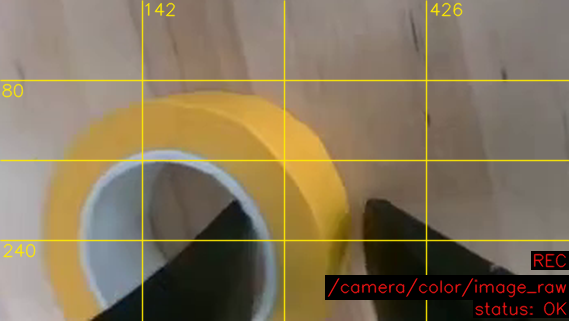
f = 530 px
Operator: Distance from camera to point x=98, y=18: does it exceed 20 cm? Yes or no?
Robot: No.
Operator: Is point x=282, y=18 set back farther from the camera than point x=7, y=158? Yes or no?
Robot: No.
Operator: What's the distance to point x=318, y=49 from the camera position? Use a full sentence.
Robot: From where the picture was taken, point x=318, y=49 is about 11.0 cm away.
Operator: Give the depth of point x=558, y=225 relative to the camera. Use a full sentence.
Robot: By my estimate, point x=558, y=225 is 10.3 cm from the camera.
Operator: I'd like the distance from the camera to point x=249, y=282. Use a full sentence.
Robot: From where the picture was taken, point x=249, y=282 is about 9.0 cm away.
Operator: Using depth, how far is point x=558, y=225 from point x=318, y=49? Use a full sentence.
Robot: From point x=558, y=225 to point x=318, y=49 it is 5.8 cm.
